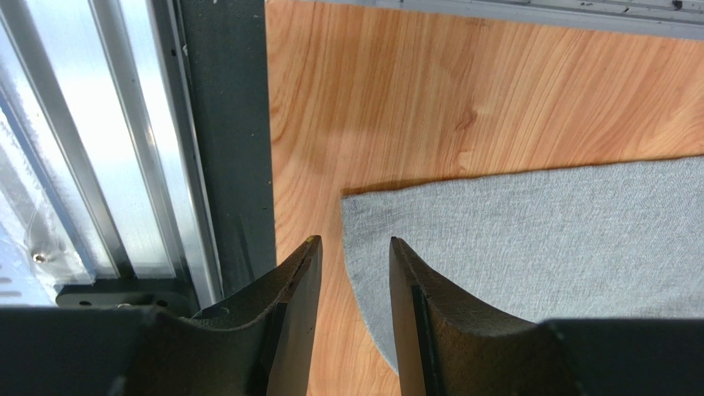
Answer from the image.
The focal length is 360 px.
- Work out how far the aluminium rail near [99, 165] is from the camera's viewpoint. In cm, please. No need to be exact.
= 16
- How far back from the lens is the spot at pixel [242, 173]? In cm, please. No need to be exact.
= 17
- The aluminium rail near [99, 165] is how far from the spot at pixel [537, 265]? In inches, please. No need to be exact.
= 10
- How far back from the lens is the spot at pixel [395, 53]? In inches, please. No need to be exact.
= 6
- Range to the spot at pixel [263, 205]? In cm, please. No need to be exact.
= 19
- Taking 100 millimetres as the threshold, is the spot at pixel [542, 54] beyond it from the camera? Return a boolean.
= True
